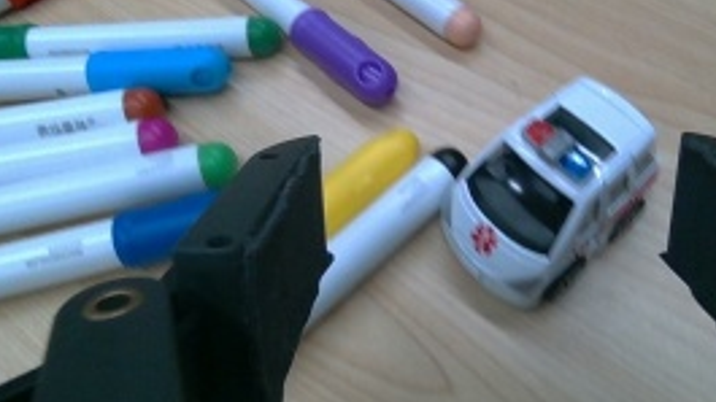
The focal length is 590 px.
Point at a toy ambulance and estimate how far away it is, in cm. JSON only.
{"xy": [557, 187], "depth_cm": 15.2}
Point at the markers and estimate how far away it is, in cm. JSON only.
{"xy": [49, 133], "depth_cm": 18.8}
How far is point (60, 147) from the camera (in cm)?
18.4
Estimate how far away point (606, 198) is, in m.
0.16
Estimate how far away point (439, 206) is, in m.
0.18
